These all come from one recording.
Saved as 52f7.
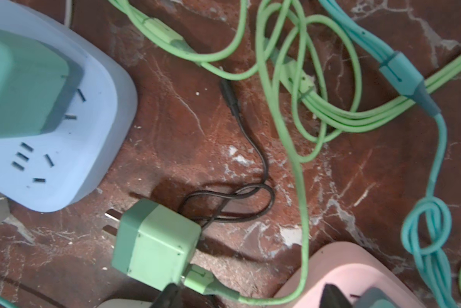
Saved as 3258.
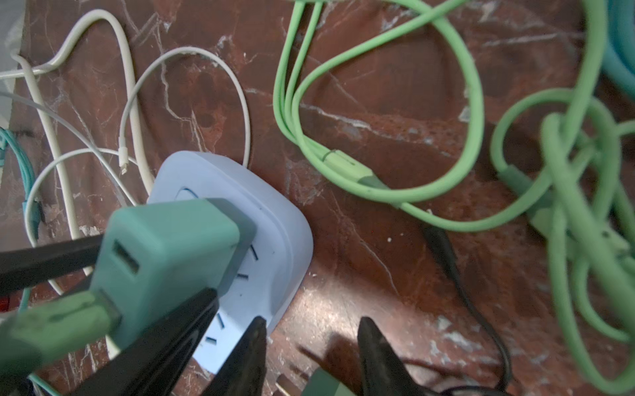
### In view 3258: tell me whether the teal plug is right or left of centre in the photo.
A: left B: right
A

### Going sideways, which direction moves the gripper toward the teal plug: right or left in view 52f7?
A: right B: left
B

